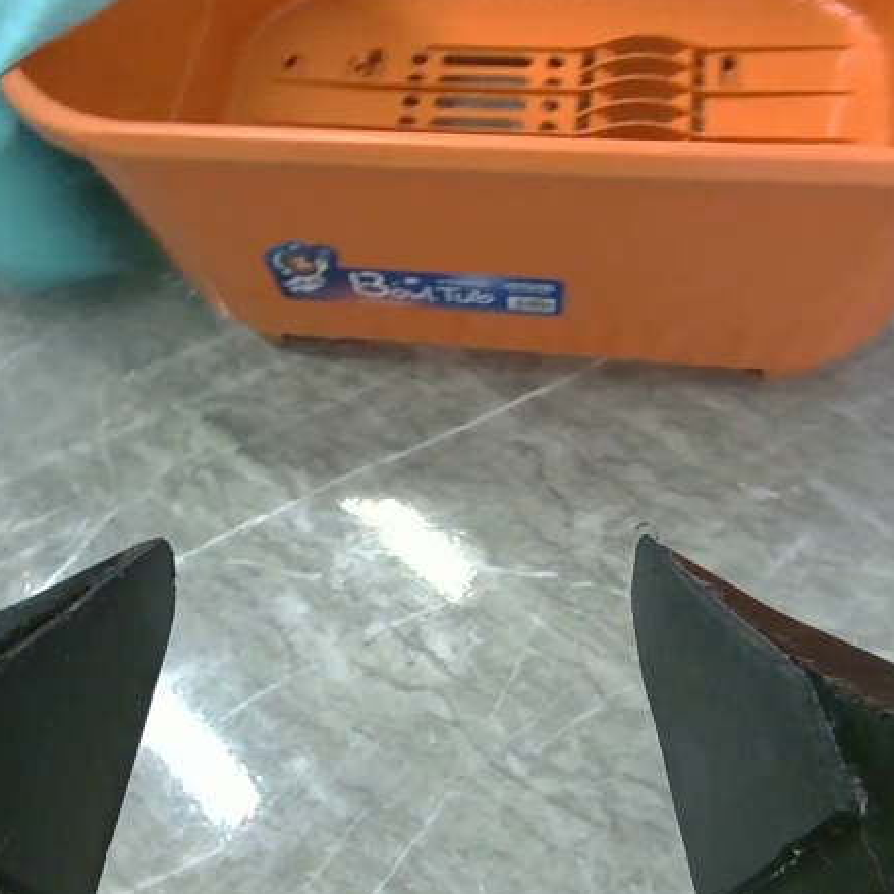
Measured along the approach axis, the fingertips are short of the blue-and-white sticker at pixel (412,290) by 0.180 m.
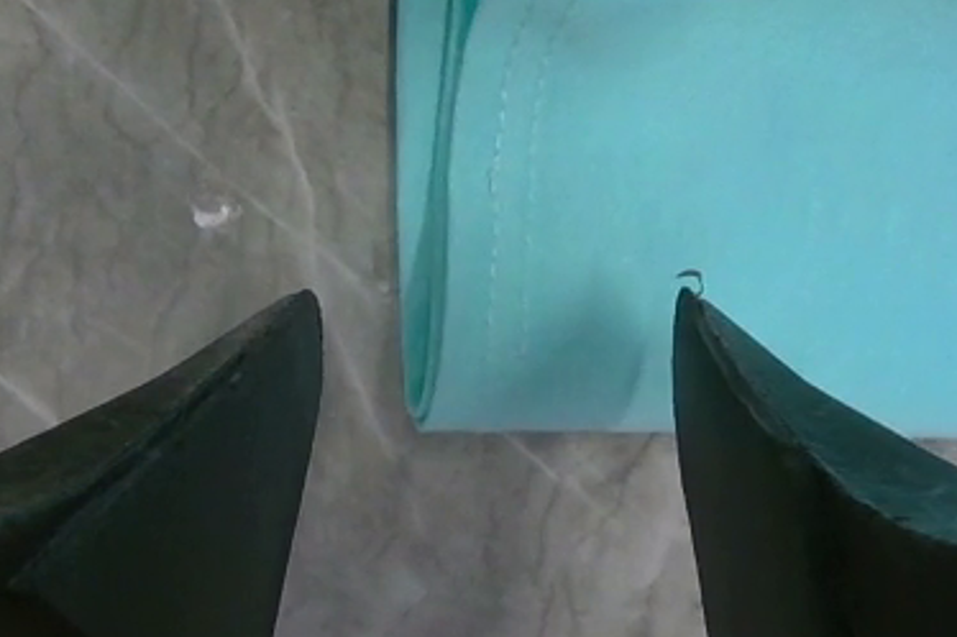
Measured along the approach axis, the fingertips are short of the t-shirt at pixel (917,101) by 0.051 m.
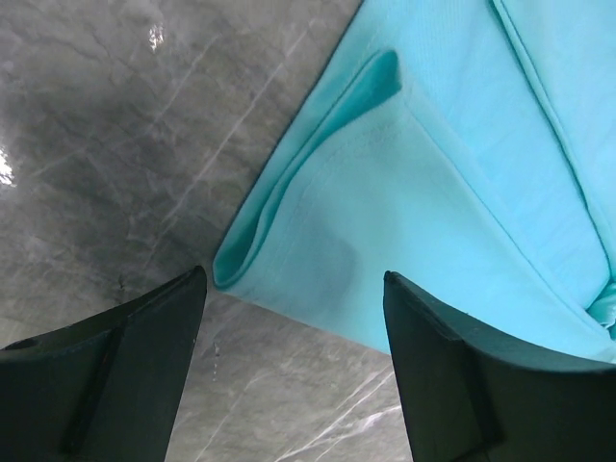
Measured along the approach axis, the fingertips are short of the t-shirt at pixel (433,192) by 0.053 m.
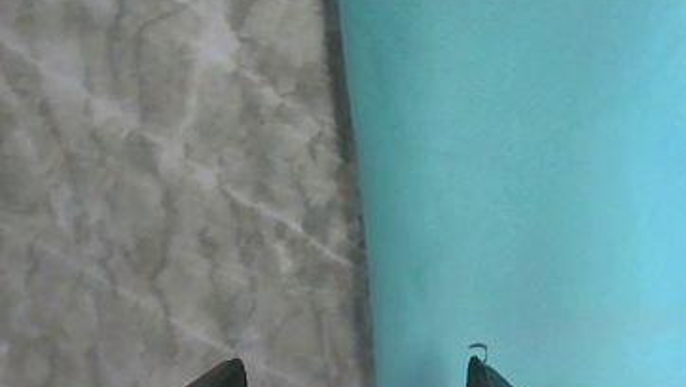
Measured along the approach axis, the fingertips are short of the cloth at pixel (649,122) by 0.061 m.
